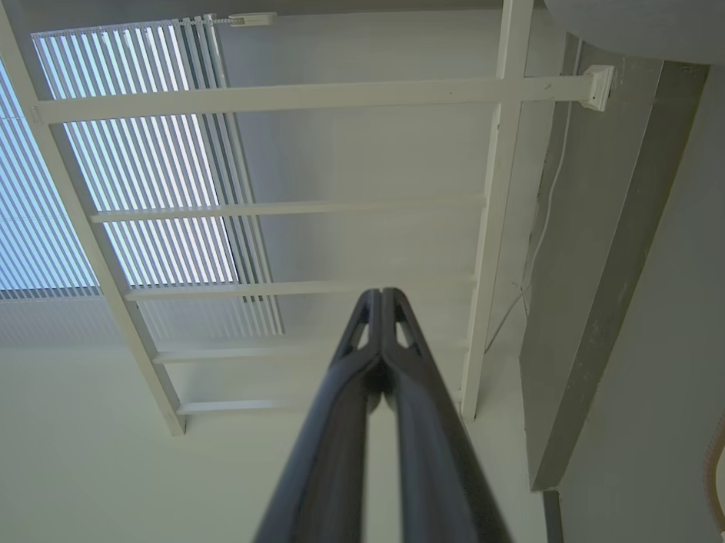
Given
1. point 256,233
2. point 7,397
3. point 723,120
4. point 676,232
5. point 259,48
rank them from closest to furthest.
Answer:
point 723,120 < point 676,232 < point 259,48 < point 256,233 < point 7,397

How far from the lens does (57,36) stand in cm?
71.5

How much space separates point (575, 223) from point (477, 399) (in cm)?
55.2

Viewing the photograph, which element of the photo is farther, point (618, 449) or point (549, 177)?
point (549, 177)

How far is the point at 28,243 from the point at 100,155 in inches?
18.91

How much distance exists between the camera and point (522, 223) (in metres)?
1.040

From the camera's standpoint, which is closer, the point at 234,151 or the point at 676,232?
the point at 676,232

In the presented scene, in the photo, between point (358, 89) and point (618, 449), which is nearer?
point (358, 89)

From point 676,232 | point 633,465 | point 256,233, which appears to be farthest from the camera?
point 256,233

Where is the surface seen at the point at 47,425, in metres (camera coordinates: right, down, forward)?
(-0.972, 0.475, 1.143)

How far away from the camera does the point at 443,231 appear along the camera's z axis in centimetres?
106.4

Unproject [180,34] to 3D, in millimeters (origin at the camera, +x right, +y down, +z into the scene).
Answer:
(-348, -452, 707)

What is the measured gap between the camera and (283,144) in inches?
37.03

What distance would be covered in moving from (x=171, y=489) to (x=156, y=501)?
0.049 m

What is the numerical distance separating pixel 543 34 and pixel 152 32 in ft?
2.678

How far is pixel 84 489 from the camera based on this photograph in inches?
41.88

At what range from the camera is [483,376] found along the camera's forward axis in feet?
3.630

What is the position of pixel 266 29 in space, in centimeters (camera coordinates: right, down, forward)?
(-21.2, -53.4, 82.0)

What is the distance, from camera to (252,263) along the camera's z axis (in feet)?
3.511

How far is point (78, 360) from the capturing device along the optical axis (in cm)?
122.2

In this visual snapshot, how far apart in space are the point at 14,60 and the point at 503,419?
135.3 centimetres

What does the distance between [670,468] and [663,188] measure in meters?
0.477

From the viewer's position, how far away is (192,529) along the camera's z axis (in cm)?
101.0
